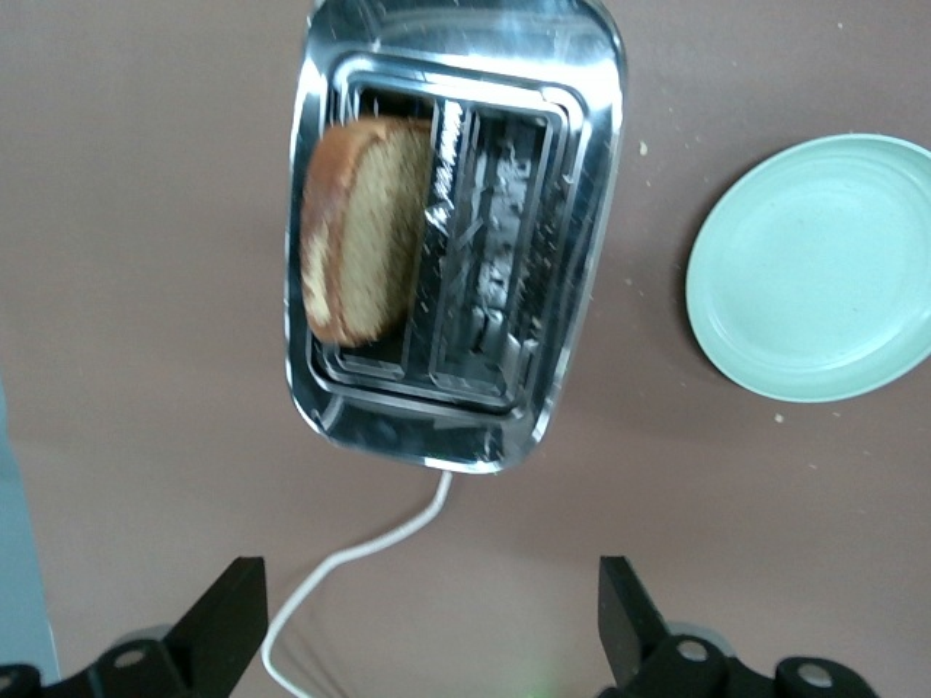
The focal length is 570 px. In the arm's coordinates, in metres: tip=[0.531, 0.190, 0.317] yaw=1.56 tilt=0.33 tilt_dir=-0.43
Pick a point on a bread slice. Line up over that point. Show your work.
Bread slice: at (367, 182)
Where the gripper would land: (487, 366)
Offset right in the image ≈ -0.048 m
Offset up in the image ≈ 0.098 m
Image right, in the arm's axes = (cos(yaw), sin(yaw)) = (cos(1.56), sin(1.56)) = (0.011, 1.000)
Image up, in the arm's axes = (-sin(yaw), cos(yaw)) = (-1.000, 0.011)
Move = offset right * image right + offset up * image up = -0.048 * (0.011, 1.000) + 0.098 * (-1.000, 0.011) = (-0.099, -0.047) m
Target = tip + move = (0.531, 0.190) + (-0.099, -0.047) = (0.432, 0.143) m
Distance to move = sqrt((-0.099)^2 + (-0.047)^2) = 0.110 m
Already lined up (within 0.02 m)? 0.110 >= 0.02, so no
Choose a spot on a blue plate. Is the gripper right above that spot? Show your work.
Blue plate: at (809, 282)
Where the gripper would land: (487, 366)
Offset right in the image ≈ 0.229 m
Offset up in the image ≈ 0.004 m
Image right, in the arm's axes = (cos(yaw), sin(yaw)) = (cos(1.56), sin(1.56)) = (0.011, 1.000)
Image up, in the arm's axes = (-sin(yaw), cos(yaw)) = (-1.000, 0.011)
Move = offset right * image right + offset up * image up = 0.229 * (0.011, 1.000) + 0.004 * (-1.000, 0.011) = (-0.001, 0.229) m
Target = tip + move = (0.531, 0.190) + (-0.001, 0.229) = (0.530, 0.419) m
Distance to move = sqrt((-0.001)^2 + 0.229^2) = 0.229 m
Lined up (within 0.02 m)? 0.229 >= 0.02, so no
